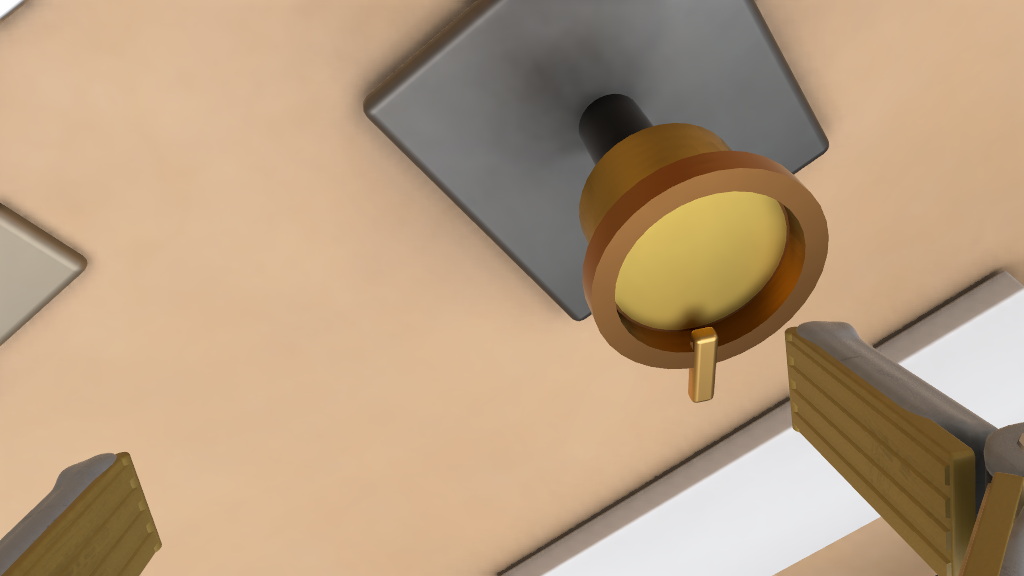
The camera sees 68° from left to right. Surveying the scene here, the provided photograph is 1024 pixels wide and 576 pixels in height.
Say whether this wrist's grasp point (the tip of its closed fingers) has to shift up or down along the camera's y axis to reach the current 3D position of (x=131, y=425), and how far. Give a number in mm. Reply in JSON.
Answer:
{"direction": "down", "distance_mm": 34}

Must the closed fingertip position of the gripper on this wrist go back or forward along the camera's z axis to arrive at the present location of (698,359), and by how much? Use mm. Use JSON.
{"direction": "forward", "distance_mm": 71}

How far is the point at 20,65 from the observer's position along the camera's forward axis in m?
0.264

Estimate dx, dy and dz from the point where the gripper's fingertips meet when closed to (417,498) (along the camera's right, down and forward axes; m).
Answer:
(-0.045, 0.090, 0.276)

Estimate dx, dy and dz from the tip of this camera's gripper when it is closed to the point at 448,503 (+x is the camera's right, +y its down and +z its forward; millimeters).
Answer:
(-28, 95, 284)

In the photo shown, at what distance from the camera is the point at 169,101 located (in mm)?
280

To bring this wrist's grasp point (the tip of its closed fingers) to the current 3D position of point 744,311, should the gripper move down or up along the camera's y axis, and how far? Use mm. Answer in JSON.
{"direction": "up", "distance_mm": 26}

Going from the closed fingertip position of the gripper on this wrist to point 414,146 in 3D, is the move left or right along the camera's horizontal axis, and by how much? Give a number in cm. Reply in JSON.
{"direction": "left", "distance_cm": 2.8}

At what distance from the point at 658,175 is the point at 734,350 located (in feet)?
0.228

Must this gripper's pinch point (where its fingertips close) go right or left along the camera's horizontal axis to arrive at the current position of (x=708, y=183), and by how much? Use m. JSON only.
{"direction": "right", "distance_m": 0.062}

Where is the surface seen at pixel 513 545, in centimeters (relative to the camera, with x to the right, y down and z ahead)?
(0.1, 16.7, 49.1)

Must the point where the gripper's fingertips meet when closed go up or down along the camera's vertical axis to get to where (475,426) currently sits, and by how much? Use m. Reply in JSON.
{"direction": "down", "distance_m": 0.043}

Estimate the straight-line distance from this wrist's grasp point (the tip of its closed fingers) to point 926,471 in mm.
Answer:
90

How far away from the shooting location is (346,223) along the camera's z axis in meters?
0.325

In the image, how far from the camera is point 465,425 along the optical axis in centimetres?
41.5

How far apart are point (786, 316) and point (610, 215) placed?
70mm

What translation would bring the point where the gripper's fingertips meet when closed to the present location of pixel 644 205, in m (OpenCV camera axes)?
(0.045, -0.055, 0.033)

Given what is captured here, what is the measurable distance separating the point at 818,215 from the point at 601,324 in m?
0.069

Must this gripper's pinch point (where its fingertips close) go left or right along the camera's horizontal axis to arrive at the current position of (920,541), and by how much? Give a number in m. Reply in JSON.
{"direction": "right", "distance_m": 0.076}

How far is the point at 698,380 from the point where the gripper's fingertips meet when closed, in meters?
0.105
